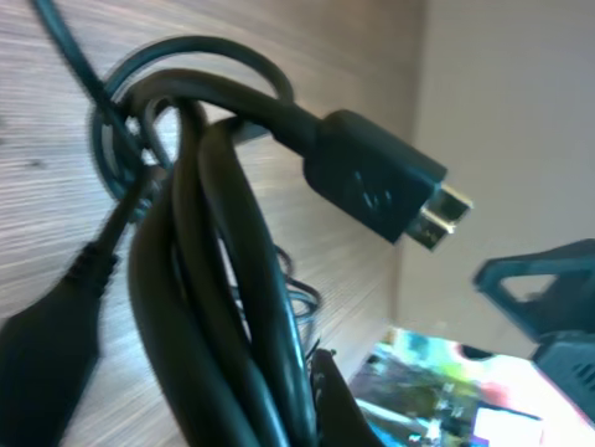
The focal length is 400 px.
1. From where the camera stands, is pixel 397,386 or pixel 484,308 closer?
pixel 484,308
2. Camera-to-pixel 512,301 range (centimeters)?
21.2 cm
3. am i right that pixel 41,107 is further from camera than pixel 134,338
no
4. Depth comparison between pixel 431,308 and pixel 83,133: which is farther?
pixel 431,308
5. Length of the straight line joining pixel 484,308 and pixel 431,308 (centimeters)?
11.3 cm
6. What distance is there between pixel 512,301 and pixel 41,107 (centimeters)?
27.6 cm
